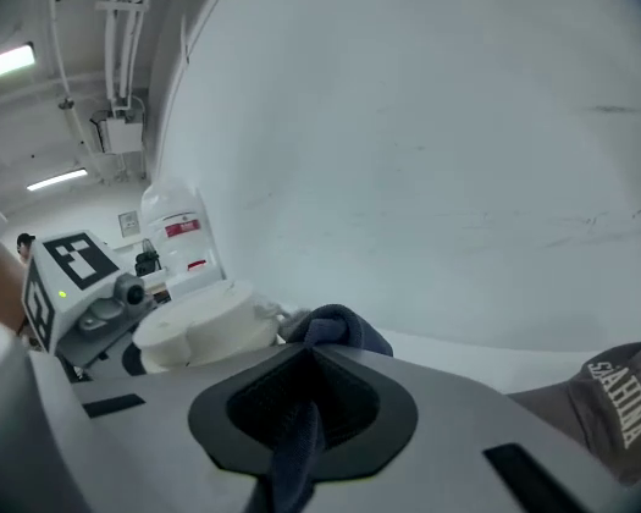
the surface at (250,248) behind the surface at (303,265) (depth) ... 16 centimeters.
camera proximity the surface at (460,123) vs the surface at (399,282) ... The surface at (460,123).
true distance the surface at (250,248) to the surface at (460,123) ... 64 centimeters.
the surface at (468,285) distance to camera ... 24 centimeters.
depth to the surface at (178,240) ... 79 centimeters.
